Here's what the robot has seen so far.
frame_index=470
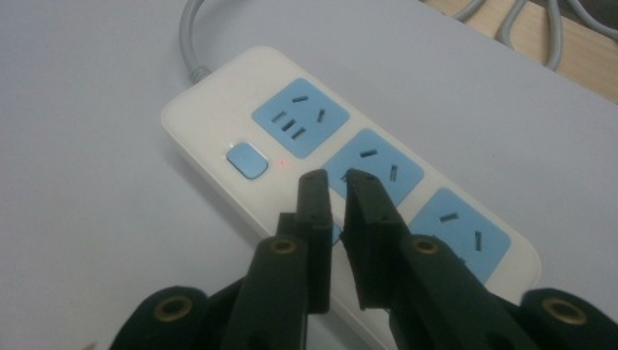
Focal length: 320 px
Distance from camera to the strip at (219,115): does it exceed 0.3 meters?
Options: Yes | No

No

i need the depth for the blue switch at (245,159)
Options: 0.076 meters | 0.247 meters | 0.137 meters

0.137 meters

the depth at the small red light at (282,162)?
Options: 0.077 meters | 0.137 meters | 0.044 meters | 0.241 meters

0.137 meters

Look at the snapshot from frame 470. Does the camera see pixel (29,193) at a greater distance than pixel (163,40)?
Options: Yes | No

No

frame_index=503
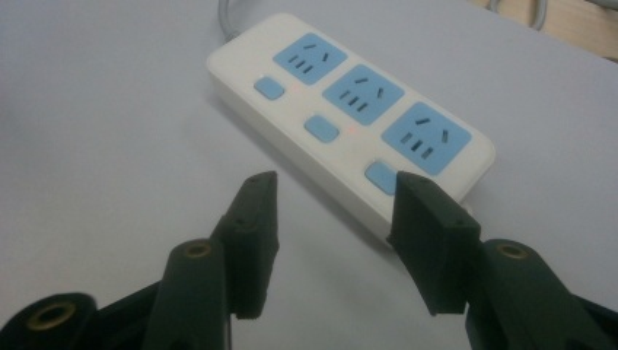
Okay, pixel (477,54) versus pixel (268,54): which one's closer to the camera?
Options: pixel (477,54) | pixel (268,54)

pixel (268,54)

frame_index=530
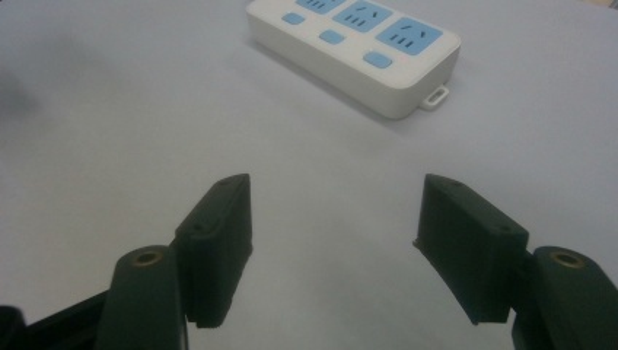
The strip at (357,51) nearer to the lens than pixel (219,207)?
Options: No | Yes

No

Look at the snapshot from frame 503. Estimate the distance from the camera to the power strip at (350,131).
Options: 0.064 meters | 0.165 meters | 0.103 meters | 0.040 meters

0.165 meters

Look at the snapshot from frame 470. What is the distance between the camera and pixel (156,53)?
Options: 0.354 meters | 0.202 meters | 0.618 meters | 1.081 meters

0.202 meters

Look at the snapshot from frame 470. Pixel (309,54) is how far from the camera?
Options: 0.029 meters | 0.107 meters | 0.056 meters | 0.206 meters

0.206 meters

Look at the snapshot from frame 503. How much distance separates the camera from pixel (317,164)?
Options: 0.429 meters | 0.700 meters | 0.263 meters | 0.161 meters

0.161 meters

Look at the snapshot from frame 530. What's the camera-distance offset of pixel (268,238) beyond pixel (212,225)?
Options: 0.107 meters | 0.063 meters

0.107 meters

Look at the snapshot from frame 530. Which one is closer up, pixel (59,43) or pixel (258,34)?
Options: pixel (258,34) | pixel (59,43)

pixel (258,34)

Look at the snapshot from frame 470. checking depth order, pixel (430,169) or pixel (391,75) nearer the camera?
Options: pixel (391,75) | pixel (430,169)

pixel (430,169)

